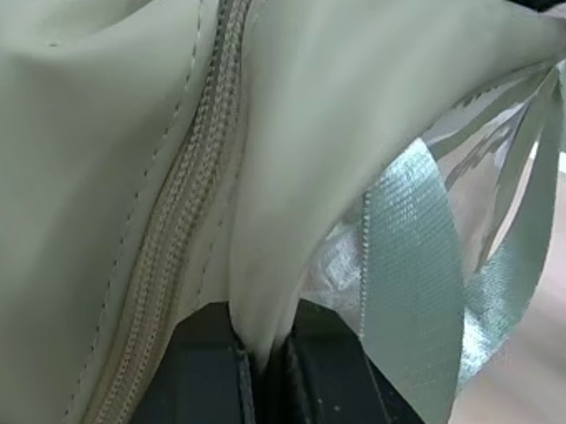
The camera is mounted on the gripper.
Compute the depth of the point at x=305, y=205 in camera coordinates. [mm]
About 87 mm.
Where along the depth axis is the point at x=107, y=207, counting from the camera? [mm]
About 105 mm.
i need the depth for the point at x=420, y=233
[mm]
About 112 mm.
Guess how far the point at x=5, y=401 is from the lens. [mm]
About 108 mm.
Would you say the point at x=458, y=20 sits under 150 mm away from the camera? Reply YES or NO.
YES.
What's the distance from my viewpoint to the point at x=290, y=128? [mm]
About 92 mm.
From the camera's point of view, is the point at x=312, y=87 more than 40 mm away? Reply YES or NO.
YES.
